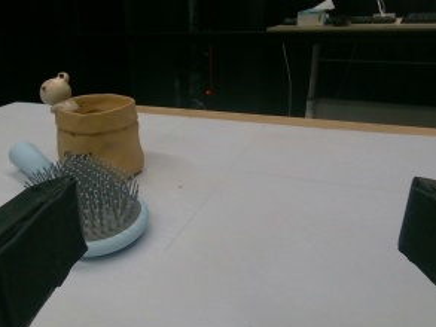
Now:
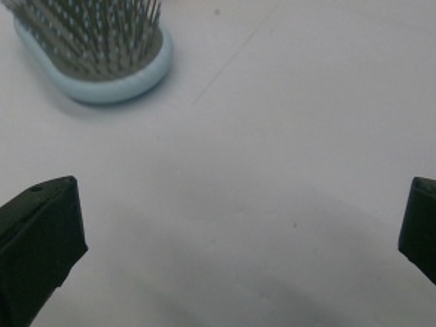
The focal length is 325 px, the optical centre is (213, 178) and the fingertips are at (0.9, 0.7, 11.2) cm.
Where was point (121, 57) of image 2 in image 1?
[111, 222]
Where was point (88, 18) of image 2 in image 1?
[89, 198]
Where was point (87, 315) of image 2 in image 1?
out of view
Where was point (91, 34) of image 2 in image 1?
[90, 209]
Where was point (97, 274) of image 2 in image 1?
out of view
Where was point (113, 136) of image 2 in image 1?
[104, 279]
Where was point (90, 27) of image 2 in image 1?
[89, 204]
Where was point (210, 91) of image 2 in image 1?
[178, 240]
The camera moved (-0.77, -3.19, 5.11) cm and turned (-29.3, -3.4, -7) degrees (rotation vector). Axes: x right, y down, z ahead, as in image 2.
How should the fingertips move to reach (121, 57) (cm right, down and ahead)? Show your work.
Same point in image 1: (111, 222)
Lens distortion: small, but the shift is too small to rely on once the turn is undone
Depth by eye ≈ 16.6 cm
Right of the camera = (x − centre x) × depth / focal length = (121 − 213) × 16.6 / 325 = -4.7 cm
Down from the camera = (y − centre y) × depth / focal length = (57 − 178) × 16.6 / 325 = -6.2 cm
From the fingertips = (right, down, depth) − fingertips = (-4.7, -6.2, 16.6) − (0.9, 0.7, 11.2) = (-5.6, -6.9, 5.4) cm
Would closing now pinch that exact spot? no
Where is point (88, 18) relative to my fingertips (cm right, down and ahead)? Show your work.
Same point in image 1: (89, 198)
Lens distortion: small
Corrected for the turn = (89, 198) rotated by (29.3, 3.4, 7) degrees = (107, 6)
Disparity in x = 107 − 88 = 19 px
Pixels from centre = 107 − 213 = -106 px
Depth = (focal length × move right − pixels from centre × move ahead) / disparity = (325 × (-0.77) − (-106) × 5.11) / 19 = (-250.25 − (-541.66)) / 19 = 291.41 / 19 = 15.3 cm
Right of the camera = (x − centre x) × depth / focal length = (88 − 213) × 15.3 / 325 = -5.9 cm
Down from the camera = (y − centre y) × depth / focal length = (18 − 178) × 15.3 / 325 = -7.5 cm
From the fingertips = (right, down, depth) − fingertips = (-5.9, -7.5, 15.3) − (0.9, 0.7, 11.2) = (-6.8, -8.2, 4.1) cm
Would closing now pinch that exact spot? no
